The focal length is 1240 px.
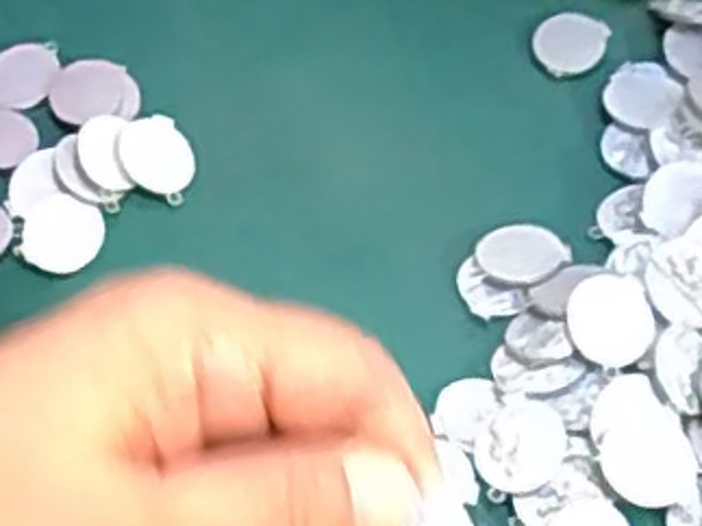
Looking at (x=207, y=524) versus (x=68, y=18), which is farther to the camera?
(x=68, y=18)

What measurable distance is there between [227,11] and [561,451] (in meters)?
0.180

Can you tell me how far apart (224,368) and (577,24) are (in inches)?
8.83

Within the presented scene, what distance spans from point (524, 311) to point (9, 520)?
17.5cm

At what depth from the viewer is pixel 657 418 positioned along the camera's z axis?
0.313m

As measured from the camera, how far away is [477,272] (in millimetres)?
345

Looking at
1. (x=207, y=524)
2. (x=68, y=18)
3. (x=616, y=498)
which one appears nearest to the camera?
(x=207, y=524)

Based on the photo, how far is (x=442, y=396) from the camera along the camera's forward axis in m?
0.326

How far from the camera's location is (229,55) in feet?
1.274

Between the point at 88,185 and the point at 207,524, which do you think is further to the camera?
the point at 88,185

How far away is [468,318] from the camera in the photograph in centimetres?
34.0

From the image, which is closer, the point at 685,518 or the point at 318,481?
the point at 318,481

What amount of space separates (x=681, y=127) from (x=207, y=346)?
0.645ft

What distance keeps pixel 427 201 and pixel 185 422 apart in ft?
0.523

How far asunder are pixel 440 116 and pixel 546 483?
12.3 centimetres

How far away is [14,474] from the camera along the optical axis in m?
0.201

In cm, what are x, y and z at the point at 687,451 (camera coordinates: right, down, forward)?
(8.3, 4.6, 31.1)

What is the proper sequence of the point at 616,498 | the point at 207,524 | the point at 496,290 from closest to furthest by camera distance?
the point at 207,524 < the point at 616,498 < the point at 496,290

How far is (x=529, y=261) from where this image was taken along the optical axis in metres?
0.346

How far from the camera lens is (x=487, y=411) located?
321mm

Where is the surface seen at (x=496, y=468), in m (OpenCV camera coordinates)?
(0.036, 0.052, 0.313)

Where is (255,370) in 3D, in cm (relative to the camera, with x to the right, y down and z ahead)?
(-1.7, 1.9, 22.0)

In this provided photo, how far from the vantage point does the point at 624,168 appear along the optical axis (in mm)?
369
